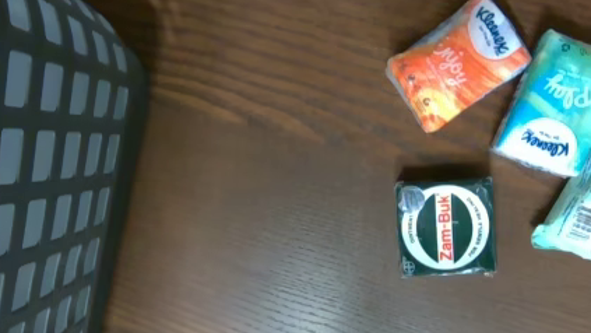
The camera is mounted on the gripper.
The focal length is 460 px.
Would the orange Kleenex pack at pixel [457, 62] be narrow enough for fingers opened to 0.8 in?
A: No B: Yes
A: No
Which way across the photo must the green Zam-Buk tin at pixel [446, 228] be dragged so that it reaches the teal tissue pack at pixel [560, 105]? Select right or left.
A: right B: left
A: right
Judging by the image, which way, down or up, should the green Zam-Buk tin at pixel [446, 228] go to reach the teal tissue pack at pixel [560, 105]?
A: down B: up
B: up
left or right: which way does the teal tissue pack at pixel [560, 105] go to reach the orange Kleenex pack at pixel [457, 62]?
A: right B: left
B: left
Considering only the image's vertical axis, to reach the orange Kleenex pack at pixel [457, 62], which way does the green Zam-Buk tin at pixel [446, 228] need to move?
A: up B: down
A: up
